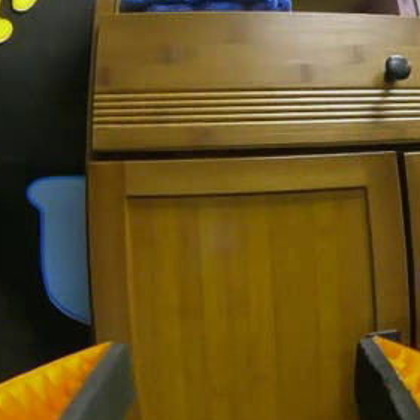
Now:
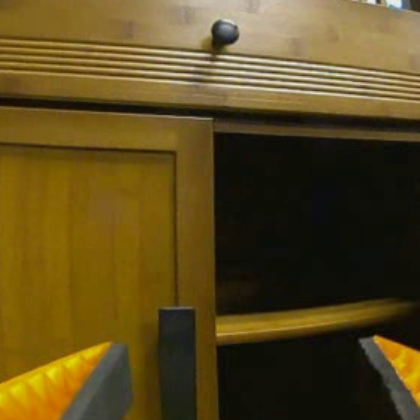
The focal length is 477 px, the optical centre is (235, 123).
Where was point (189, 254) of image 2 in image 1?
[386, 284]
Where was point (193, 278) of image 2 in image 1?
[390, 307]
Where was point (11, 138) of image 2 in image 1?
[207, 189]
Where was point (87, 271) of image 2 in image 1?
[291, 310]
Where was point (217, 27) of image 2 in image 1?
[388, 64]
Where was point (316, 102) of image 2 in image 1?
out of view
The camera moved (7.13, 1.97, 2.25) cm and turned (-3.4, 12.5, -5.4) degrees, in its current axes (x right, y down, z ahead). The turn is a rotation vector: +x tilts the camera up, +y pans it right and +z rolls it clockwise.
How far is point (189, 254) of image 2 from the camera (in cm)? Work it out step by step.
Match in image 1: (386, 284)
Lens distortion: too large to triangulate
Depth by eye ≈ 39.8 cm
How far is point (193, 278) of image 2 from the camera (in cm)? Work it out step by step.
Match in image 1: (390, 307)
Lens distortion: too large to triangulate
Depth by eye ≈ 39.5 cm
